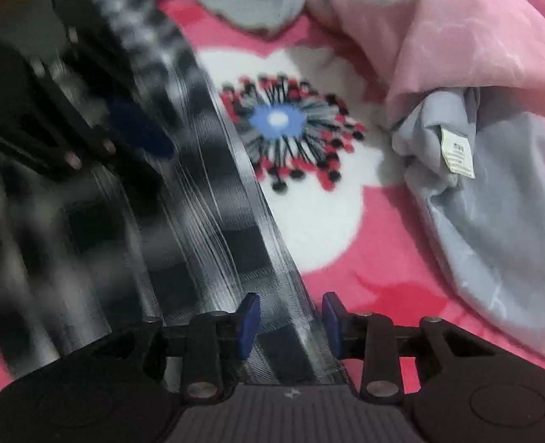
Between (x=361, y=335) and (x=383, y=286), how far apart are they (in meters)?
0.122

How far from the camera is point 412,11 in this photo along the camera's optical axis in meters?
0.163

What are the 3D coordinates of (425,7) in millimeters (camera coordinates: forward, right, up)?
(156, 103, 149)

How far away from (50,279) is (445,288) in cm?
28.1

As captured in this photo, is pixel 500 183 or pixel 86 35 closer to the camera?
pixel 86 35

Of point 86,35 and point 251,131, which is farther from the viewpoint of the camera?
point 251,131

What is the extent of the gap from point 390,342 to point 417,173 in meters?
0.170

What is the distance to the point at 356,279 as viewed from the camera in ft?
0.659

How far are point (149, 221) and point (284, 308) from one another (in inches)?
4.00

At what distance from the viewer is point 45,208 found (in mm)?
179

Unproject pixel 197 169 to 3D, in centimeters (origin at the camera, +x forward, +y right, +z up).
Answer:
(20.6, -5.2, 3.6)

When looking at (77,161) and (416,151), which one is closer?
(77,161)

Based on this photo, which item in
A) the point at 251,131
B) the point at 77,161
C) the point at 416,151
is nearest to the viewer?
the point at 77,161

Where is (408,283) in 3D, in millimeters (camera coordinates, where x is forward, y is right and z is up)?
(204, 98, -45)

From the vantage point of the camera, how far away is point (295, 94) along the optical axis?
273 millimetres

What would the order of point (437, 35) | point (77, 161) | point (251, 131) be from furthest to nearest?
point (251, 131)
point (437, 35)
point (77, 161)

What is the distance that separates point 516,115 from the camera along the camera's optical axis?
16.5 centimetres

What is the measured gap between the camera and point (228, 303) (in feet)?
0.577

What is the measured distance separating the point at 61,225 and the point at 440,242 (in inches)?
10.55

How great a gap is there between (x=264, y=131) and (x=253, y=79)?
0.248 feet

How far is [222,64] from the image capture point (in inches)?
11.35

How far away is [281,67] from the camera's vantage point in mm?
295

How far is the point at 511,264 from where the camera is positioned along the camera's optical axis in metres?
0.176
